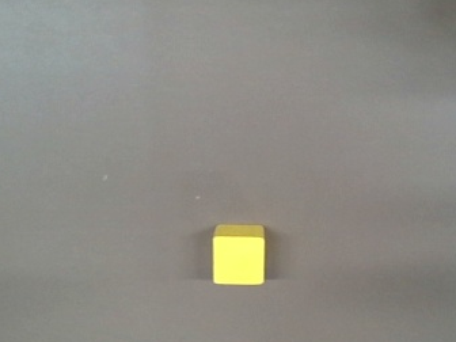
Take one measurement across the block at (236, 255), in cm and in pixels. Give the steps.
Physical span ≈ 5.3 cm
Edges: (212, 255), (266, 255)
Span in pixels = 266 - 212 = 54 px
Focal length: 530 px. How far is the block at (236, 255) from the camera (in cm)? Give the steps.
Distance = focal length × physical span / span in pixels = 530 × 5.3 / 54 = 52.0 cm
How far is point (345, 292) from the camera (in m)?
0.576
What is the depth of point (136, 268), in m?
0.572
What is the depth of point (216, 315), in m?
0.584
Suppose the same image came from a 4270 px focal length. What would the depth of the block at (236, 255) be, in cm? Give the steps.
Distance = focal length × physical span / span in pixels = 4270 × 5.3 / 54 = 419.1 cm
